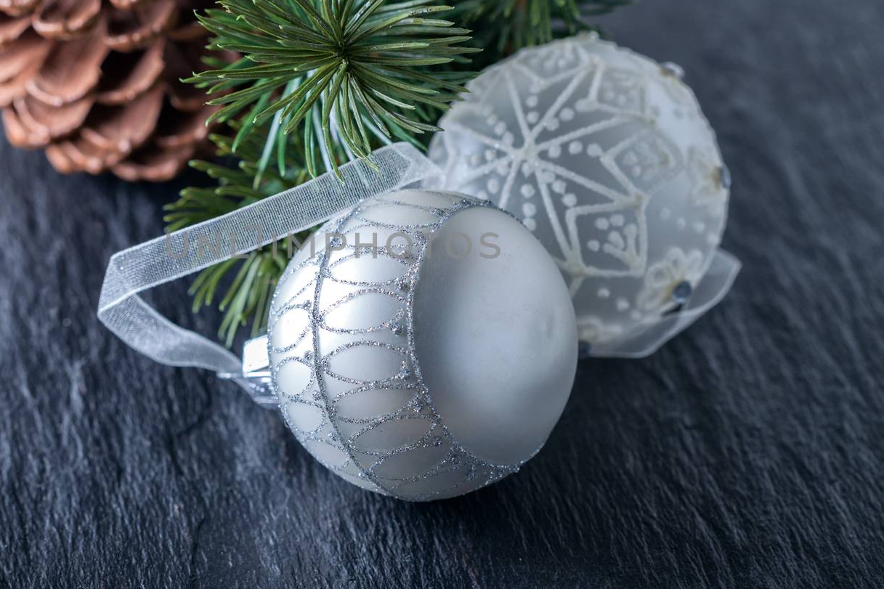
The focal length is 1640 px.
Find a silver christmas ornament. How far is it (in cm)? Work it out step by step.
Location: (420, 344)
Endpoints: (246, 360), (576, 330)
Apparent size = sqrt((576 - 246)^2 + (360 - 330)^2) = 331 px
Physical size: about 6.2 cm
Distance = focal length * physical size / apparent size = 1640 * 6.2 / 331 = 30.7 cm
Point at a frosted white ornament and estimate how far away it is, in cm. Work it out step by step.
Location: (601, 182)
Endpoints: (505, 59), (700, 313)
Apparent size = sqrt((700 - 505)^2 + (313 - 59)^2) = 320 px
Physical size: about 6.6 cm
Distance = focal length * physical size / apparent size = 1640 * 6.6 / 320 = 33.8 cm
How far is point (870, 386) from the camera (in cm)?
36.6
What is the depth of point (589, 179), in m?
0.334
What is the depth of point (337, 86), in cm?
32.1
